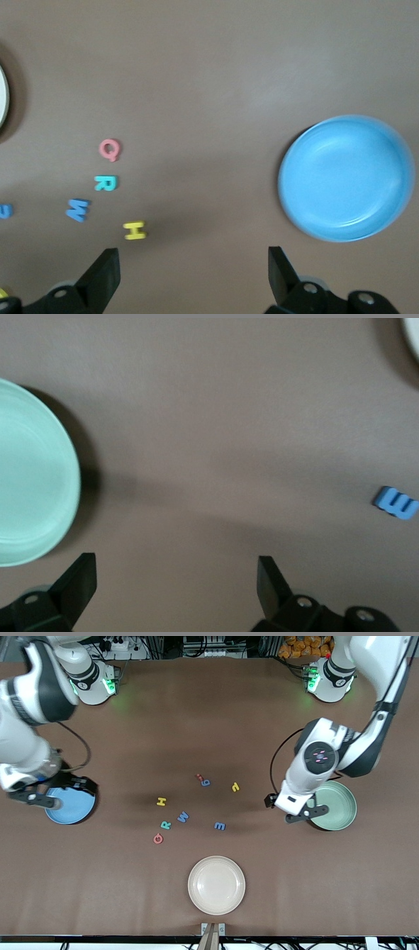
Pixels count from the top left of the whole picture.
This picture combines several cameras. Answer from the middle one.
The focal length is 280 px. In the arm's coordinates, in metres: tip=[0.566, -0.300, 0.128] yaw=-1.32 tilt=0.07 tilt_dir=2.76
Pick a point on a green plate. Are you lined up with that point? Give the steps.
Green plate: pixel (15, 470)
Going straight down, the gripper lands at: (190, 503)
Gap right in the image ≈ -0.190 m
Gap up in the image ≈ 0.040 m
Image right, in the arm's axes = (cos(yaw), sin(yaw)) = (cos(-1.32), sin(-1.32)) = (0.248, -0.969)
Image up, in the arm's axes = (-sin(yaw), cos(yaw)) = (0.969, 0.248)
Move = gap right * image right + gap up * image up = -0.190 * (0.248, -0.969) + 0.040 * (0.969, 0.248) = (-0.008, 0.194) m
Target = tip + move = (0.566, -0.300) + (-0.008, 0.194) = (0.558, -0.106) m
Length of the move = sqrt((-0.008)^2 + 0.194^2) = 0.194 m
Lined up (within 0.02 m)? 0.194 >= 0.02, so no
